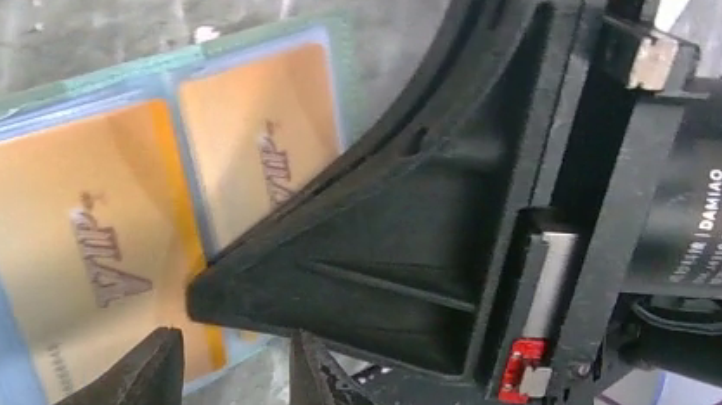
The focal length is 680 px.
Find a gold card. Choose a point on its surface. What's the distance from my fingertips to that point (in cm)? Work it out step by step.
Where the fingertips would meet: pixel (267, 351), depth ~ 14.9 cm
Gold card: pixel (80, 201), depth ~ 18.9 cm
Ahead = object depth - fingertip depth = 18.9 - 14.9 = 4.0 cm
Right of the fingertips ~ -5.2 cm
Down from the fingertips ~ -3.7 cm
Distance = sqrt(ahead**2 + right**2 + down**2) = sqrt(4.0**2 + (-5.2)**2 + (-3.7)**2) = 7.5 cm
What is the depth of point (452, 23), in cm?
17.2
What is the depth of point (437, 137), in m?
0.155
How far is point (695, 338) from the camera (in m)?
0.360
